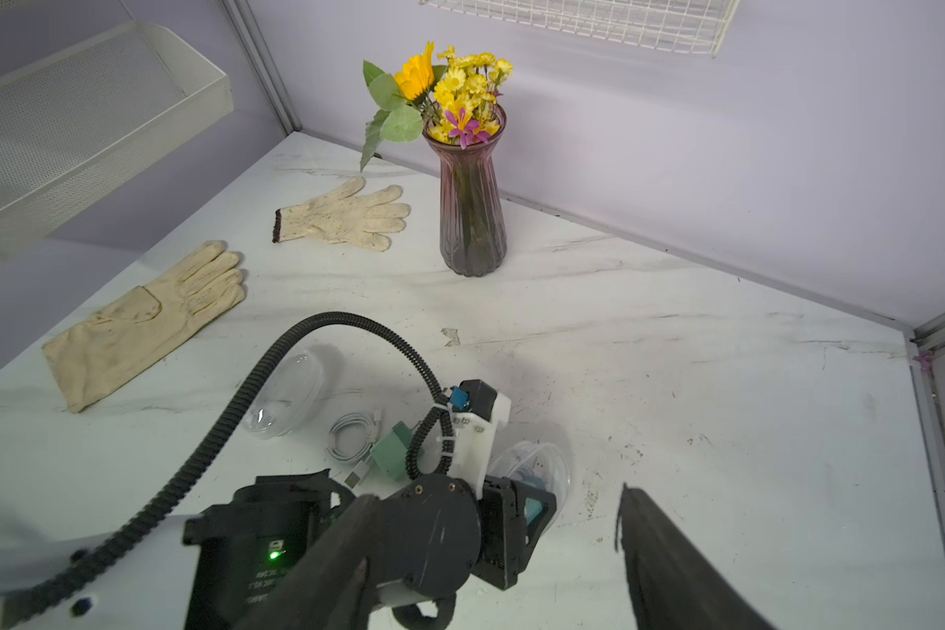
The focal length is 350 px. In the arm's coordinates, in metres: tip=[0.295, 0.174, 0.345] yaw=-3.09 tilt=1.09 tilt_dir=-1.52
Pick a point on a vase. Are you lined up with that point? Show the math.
Vase: at (474, 240)
Going straight down, the gripper lands at: (499, 559)
Gap right in the image ~ -0.037 m
Gap up in the image ~ 0.352 m
Image right, in the arm's axes = (cos(yaw), sin(yaw)) = (cos(-3.09), sin(-3.09)) = (-0.999, -0.052)
Image up, in the arm's axes = (-sin(yaw), cos(yaw)) = (0.052, -0.999)
Move = gap right * image right + gap up * image up = -0.037 * (-0.999, -0.052) + 0.352 * (0.052, -0.999) = (0.055, -0.350) m
Target = tip + move = (0.295, 0.174) + (0.055, -0.350) = (0.350, -0.176) m
Distance to move = sqrt(0.055**2 + (-0.350)**2) = 0.354 m
Lined up (within 0.02 m)? 0.354 >= 0.02, so no
